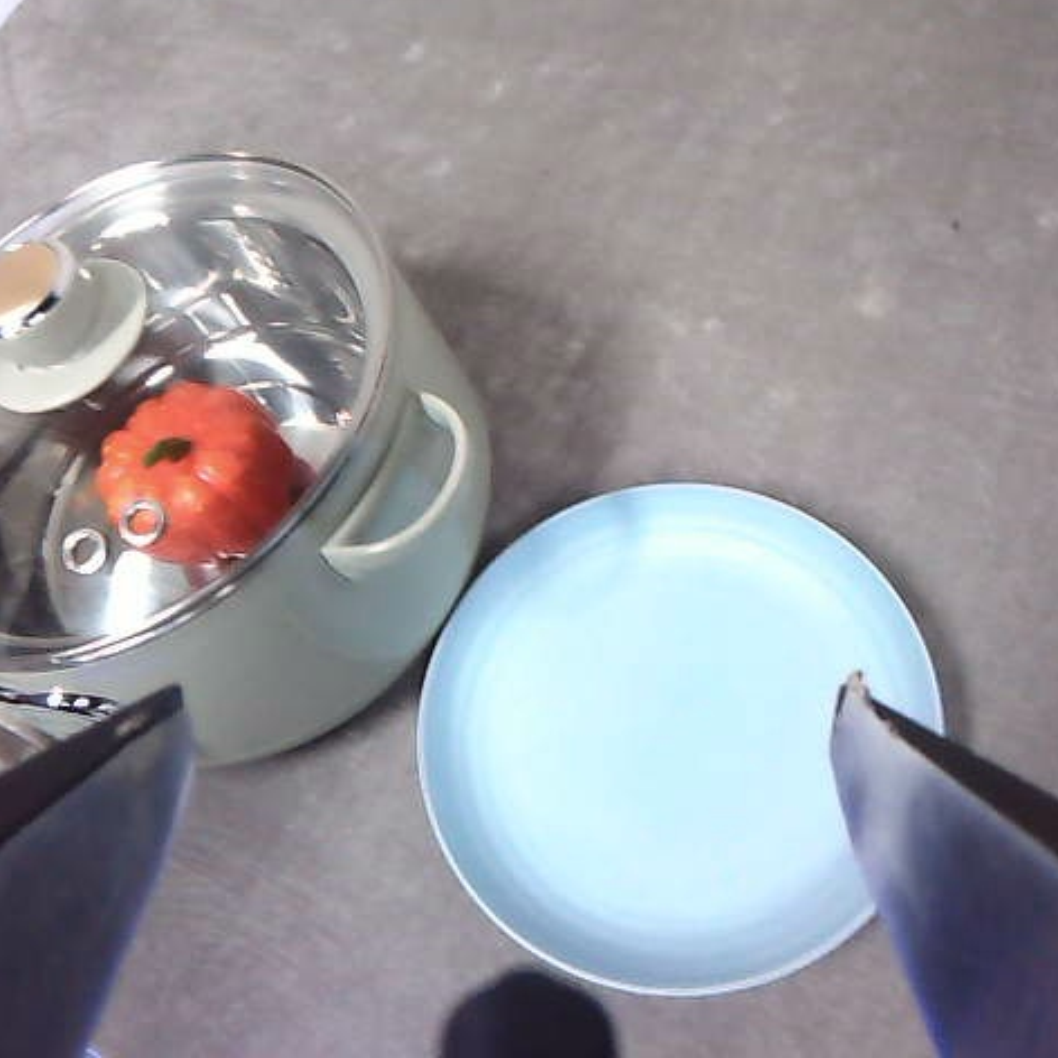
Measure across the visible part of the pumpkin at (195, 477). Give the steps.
True size ≈ 7.7 cm
Edge pixels: (129, 541), (266, 412)
Apparent size = sqrt((266 - 129)^2 + (541 - 412)^2) = 188 px
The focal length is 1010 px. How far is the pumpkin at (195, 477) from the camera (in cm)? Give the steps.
Distance = focal length * true size / apparent size = 1010 * 7.7 / 188 = 41.4 cm
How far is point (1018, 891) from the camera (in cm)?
9.3
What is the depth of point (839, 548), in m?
0.40
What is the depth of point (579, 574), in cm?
44.3
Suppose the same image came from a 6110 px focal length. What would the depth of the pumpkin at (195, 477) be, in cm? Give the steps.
Distance = focal length * true size / apparent size = 6110 * 7.7 / 188 = 250.2 cm
